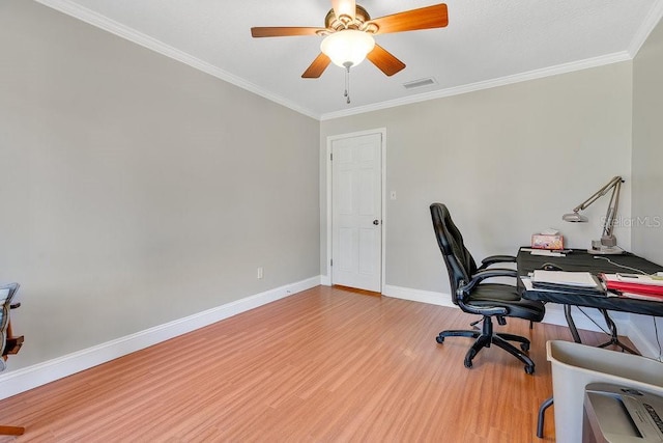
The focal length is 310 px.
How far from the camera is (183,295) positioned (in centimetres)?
278

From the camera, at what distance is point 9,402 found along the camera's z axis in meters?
1.81

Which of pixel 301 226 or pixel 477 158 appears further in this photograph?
pixel 301 226

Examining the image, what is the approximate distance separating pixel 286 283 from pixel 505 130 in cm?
303

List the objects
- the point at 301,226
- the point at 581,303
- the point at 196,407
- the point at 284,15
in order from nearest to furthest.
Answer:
the point at 581,303, the point at 196,407, the point at 284,15, the point at 301,226

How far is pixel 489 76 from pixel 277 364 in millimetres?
3306

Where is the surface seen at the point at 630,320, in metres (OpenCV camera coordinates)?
(2.57, 0.85, 2.66)

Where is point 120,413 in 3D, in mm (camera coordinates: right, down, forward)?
(-1182, 1075, 1731)

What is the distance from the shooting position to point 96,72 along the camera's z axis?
2197mm

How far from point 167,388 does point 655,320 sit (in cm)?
334

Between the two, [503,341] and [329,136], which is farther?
[329,136]

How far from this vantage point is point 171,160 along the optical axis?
2.66 m

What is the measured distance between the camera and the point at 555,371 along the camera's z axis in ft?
4.18

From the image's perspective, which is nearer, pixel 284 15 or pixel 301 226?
pixel 284 15

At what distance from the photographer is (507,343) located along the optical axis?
7.30 feet

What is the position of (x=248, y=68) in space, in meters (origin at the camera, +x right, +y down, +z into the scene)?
(-0.80, -1.46, 2.96)

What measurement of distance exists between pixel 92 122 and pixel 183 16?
0.99 m

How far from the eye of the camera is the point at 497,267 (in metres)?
3.27

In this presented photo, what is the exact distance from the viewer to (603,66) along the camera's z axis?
2750 mm

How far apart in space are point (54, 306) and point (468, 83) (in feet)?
13.3

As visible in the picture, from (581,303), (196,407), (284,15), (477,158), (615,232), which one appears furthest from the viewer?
(477,158)

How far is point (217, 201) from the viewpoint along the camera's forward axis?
9.98 ft

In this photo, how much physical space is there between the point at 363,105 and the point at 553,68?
78.8 inches
